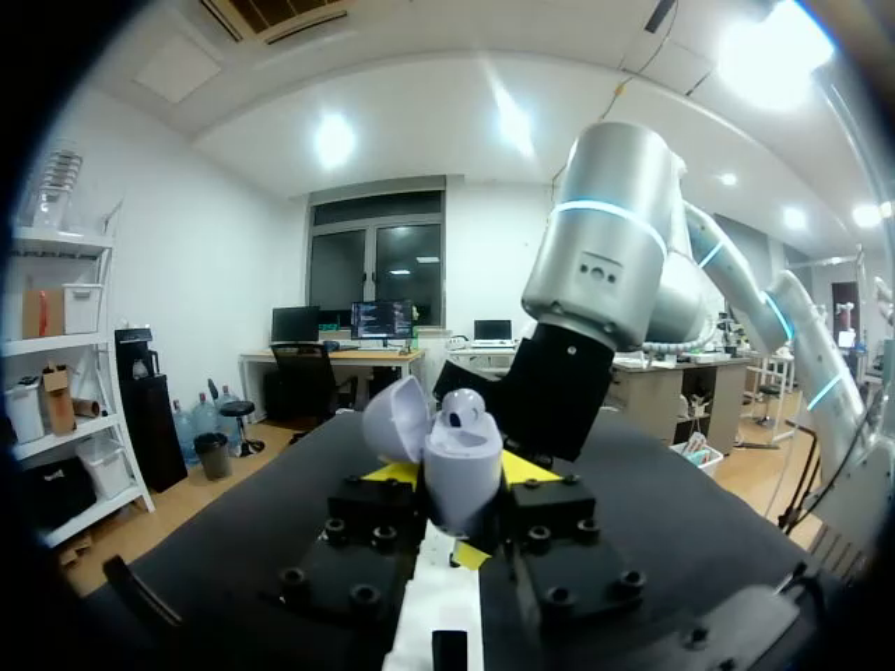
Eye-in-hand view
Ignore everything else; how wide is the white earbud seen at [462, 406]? It's about 1.5 cm across.
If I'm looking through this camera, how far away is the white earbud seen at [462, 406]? 10.3 cm from the camera.
